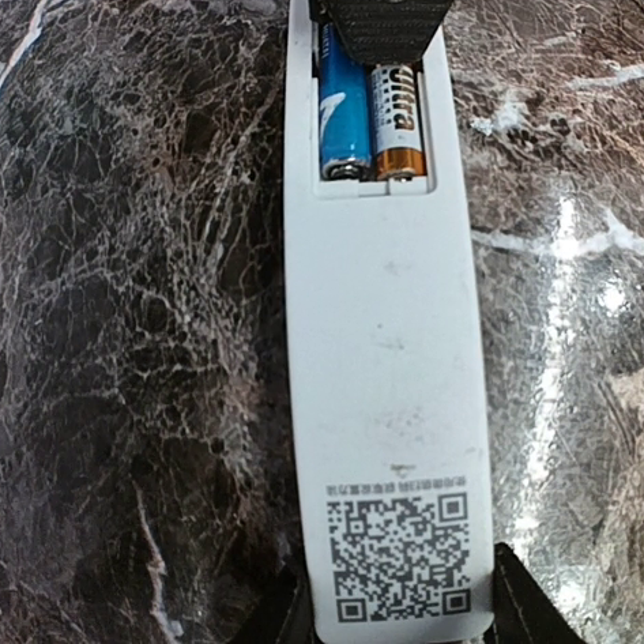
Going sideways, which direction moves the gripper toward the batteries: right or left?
Left
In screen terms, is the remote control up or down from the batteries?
Down
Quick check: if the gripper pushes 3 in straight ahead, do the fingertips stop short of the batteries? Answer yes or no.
No
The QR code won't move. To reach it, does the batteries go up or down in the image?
Down
